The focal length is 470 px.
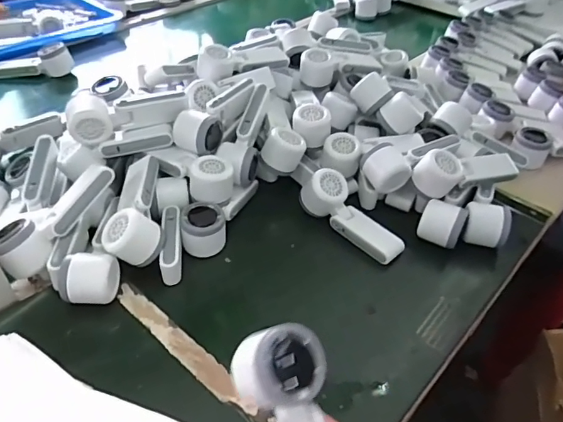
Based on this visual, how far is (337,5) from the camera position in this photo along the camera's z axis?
1.35m

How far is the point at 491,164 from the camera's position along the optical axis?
0.73 metres

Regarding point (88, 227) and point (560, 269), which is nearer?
point (88, 227)

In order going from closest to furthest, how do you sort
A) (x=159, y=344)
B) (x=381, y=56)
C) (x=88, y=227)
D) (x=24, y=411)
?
(x=24, y=411), (x=159, y=344), (x=88, y=227), (x=381, y=56)

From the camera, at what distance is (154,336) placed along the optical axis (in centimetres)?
53.9

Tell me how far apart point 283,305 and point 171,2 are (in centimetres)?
105.0

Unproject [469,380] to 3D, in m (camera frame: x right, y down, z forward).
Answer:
(0.555, 0.501, 1.394)

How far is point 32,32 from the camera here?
1.13 meters

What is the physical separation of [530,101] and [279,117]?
0.54 meters

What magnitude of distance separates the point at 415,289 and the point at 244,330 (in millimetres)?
227

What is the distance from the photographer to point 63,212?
573 millimetres

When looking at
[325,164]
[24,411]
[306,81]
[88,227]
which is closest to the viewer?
[24,411]

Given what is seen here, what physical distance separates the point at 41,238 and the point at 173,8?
39.50 inches

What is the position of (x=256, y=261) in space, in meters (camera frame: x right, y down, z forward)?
(-0.036, 0.074, 0.692)

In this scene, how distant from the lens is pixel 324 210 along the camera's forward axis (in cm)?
68.1

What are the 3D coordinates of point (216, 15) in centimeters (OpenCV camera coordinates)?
(-22.1, -66.6, 160.3)

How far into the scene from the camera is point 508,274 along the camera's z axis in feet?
2.11

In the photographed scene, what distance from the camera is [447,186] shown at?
66.2cm

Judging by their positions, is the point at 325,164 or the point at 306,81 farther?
the point at 306,81

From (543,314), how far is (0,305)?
1.15 meters

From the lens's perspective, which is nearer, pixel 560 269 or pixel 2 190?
pixel 2 190

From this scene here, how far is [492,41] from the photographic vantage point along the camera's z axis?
1161 mm

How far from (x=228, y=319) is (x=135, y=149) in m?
0.28
